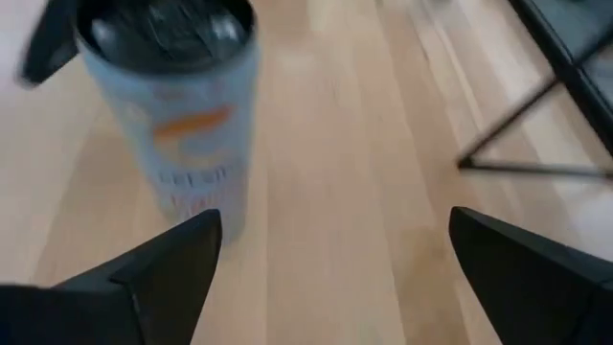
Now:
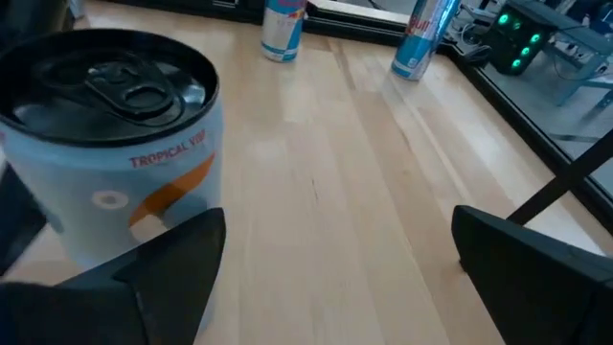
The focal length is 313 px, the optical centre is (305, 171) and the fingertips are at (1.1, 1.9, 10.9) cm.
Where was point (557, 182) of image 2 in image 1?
[558, 83]
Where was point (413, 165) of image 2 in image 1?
[430, 81]
